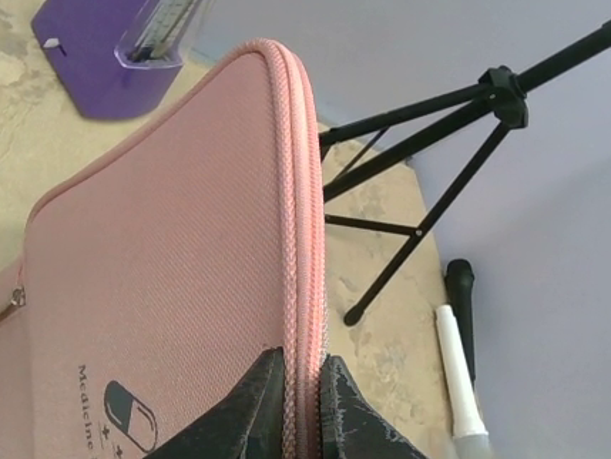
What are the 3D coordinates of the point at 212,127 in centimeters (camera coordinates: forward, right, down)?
(19.1, -3.1, -3.4)

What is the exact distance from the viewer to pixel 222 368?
15.4 cm

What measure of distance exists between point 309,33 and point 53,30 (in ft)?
1.08

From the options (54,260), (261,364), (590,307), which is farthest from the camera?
(590,307)

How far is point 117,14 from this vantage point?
472 millimetres

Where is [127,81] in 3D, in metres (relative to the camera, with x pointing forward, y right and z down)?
(0.503, -0.155, -0.128)

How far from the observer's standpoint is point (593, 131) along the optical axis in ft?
2.76

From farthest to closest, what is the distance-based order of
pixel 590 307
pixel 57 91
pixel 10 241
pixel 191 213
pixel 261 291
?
pixel 590 307, pixel 57 91, pixel 10 241, pixel 191 213, pixel 261 291

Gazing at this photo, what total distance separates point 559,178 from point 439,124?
1.336 ft

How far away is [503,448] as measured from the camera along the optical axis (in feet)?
2.74

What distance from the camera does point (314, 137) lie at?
16.8cm

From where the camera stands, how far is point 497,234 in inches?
36.14

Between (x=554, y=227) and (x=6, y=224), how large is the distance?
2.464 ft

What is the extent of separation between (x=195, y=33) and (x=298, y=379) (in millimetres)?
480

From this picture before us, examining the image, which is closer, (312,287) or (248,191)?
(312,287)

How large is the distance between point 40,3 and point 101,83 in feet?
0.38

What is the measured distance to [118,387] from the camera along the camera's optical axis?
0.19 meters

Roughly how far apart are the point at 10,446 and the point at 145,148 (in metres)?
0.23

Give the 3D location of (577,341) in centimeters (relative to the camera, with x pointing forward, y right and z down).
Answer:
(79.7, 40.6, 16.7)

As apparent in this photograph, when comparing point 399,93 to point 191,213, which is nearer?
point 191,213

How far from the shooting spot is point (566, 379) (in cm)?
79.6

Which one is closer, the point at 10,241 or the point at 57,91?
the point at 10,241

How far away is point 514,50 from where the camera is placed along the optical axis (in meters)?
0.82
